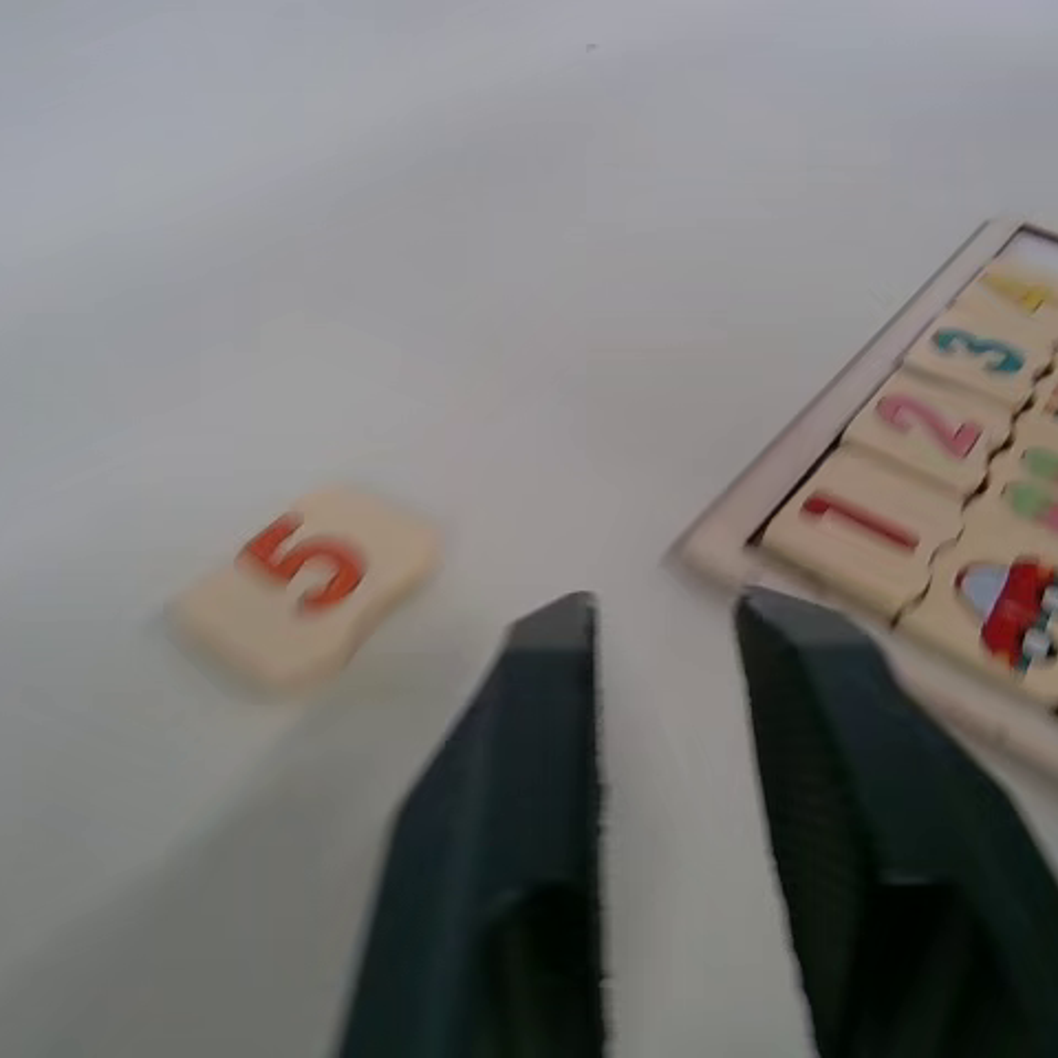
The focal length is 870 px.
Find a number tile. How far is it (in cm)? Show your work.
Position in the image: (922, 424)
Opposite edges: (871, 399), (986, 455)
Size in the image = √((986 - 871)² + (455 - 399)²) = 128 px
True size ≈ 2.6 cm
Depth = focal length · true size / size in the image = 870 · 2.6 / 128 = 17.7 cm
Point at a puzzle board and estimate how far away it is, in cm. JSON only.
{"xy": [1034, 486], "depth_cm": 17.1}
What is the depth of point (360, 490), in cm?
15.2
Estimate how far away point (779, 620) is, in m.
0.089
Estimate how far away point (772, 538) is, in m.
0.154
